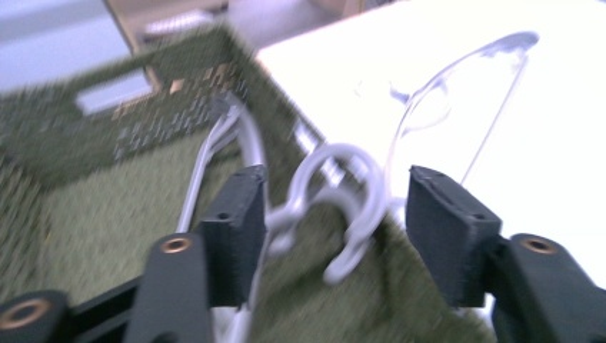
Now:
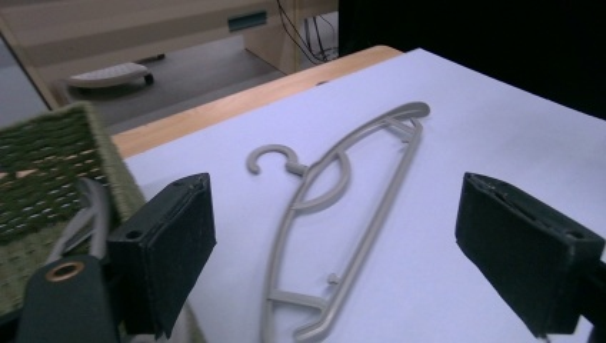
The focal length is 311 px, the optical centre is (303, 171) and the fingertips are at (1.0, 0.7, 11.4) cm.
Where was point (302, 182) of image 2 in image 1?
[407, 106]
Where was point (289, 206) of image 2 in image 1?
[399, 125]
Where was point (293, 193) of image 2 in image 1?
[401, 115]
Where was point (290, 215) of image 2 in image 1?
[400, 132]
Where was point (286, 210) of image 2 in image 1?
[397, 128]
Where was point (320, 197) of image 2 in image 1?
[425, 119]
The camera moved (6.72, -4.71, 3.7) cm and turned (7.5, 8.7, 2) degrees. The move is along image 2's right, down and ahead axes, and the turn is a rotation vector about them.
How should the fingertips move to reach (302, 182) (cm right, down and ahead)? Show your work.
Match in image 1: (407, 106)
Lens distortion: small
Corrected for the turn = (407, 106) rotated by (-7.5, -8.7, -2) degrees = (354, 147)
Shift in x = 354 - 302 = 52 px
Pixels from centre = 354 - 303 = 51 px
Depth = (focal length * move right - pixels from centre * move ahead) / shift = (311 * 6.72 - 51 * 3.7) / 52 = (2089.92 - 188.7) / 52 = 1901.22 / 52 = 36.6 cm
Right of the camera = (x - centre x) * depth / focal length = (302 - 303) * 36.6 / 311 = -0.1 cm
Down from the camera = (y - centre y) * depth / focal length = (182 - 171) * 36.6 / 311 = 1.3 cm
Offset = (right, down, depth) - fingertips = (-0.1, 1.3, 36.6) - (1.0, 0.7, 11.4) = (-1.1, 0.6, 25.2) cm
If I closed now, would that point be between the fingertips? no
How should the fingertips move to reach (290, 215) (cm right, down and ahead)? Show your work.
Match in image 1: (400, 132)
Lens distortion: small
Corrected for the turn = (400, 132) rotated by (-7.5, -8.7, -2) degrees = (349, 171)
Shift in x = 349 - 290 = 59 px
Pixels from centre = 349 - 303 = 46 px
Depth = (focal length * move right - pixels from centre * move ahead) / shift = (311 * 6.72 - 46 * 3.7) / 59 = (2089.92 - 170.2) / 59 = 1919.72 / 59 = 32.5 cm
Right of the camera = (x - centre x) * depth / focal length = (290 - 303) * 32.5 / 311 = -1.4 cm
Down from the camera = (y - centre y) * depth / focal length = (215 - 171) * 32.5 / 311 = 4.6 cm
Offset = (right, down, depth) - fingertips = (-1.4, 4.6, 32.5) - (1.0, 0.7, 11.4) = (-2.4, 3.9, 21.1) cm
If I closed now, would that point be between the fingertips? no
